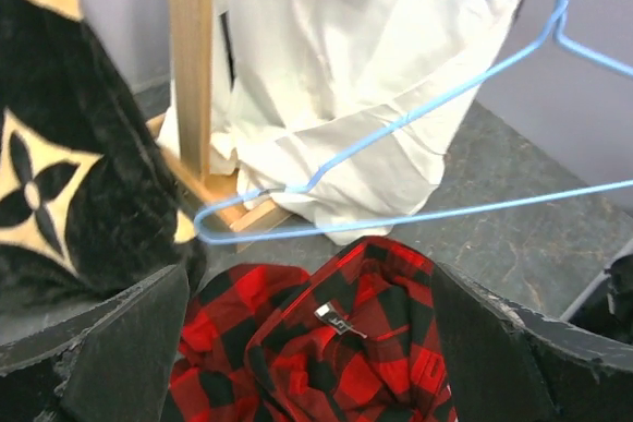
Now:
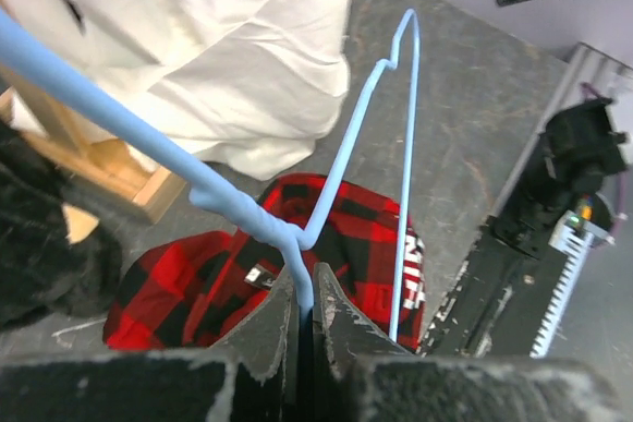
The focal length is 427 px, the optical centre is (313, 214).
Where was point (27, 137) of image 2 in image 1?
[163, 153]
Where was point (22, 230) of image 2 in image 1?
[145, 218]
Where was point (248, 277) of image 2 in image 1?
[318, 311]
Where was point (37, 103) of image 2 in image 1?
[190, 126]
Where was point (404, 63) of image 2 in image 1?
[485, 183]
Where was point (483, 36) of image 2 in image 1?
[561, 179]
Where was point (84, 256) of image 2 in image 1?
[180, 256]
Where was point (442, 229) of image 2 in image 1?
hidden
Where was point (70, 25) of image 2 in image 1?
[225, 80]
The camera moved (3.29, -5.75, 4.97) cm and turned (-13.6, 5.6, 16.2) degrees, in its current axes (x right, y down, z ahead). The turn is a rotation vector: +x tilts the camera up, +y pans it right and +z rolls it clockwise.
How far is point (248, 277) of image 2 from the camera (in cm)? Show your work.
In image 1: (318, 311)
Lens distortion: small
Without the rotation = (318, 311) rotated by (13.6, -5.6, -16.2) degrees = (289, 210)
Parallax in y = 210 - 277 = -67 px
Pixels from centre = 210 - 214 = -4 px
Depth = (focal length · move down - pixels from centre · move ahead) / parallax = (427 · (-5.75) - (-4) · 4.97) / (-67) = (-2455.25 - (-19.88)) / (-67) = -2435.37 / (-67) = 36.3 cm
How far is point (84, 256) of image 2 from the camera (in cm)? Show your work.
In image 1: (180, 256)
Lens distortion: small
Without the rotation = (180, 256) rotated by (13.6, -5.6, -16.2) degrees = (137, 198)
Parallax in y = 198 - 256 = -58 px
Pixels from centre = 198 - 214 = -16 px
Depth = (focal length · move down - pixels from centre · move ahead) / parallax = (427 · (-5.75) - (-16) · 4.97) / (-58) = (-2455.25 - (-79.52)) / (-58) = -2375.73 / (-58) = 41.0 cm
